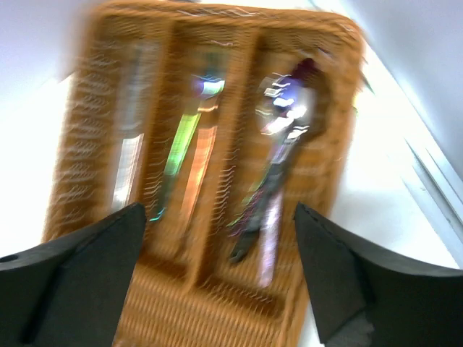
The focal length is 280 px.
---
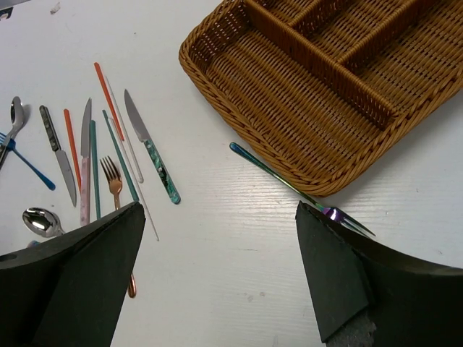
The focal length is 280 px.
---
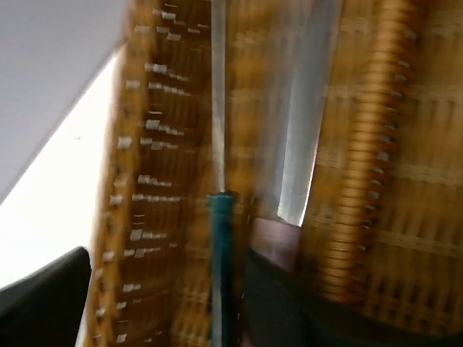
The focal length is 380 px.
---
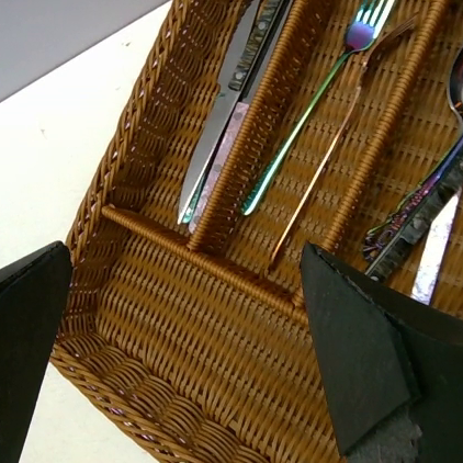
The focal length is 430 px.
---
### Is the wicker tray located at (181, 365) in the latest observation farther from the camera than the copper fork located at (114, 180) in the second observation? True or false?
False

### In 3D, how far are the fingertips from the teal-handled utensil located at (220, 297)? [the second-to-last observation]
45 millimeters

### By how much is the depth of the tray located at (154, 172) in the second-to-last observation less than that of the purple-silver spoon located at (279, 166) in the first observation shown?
102 millimeters

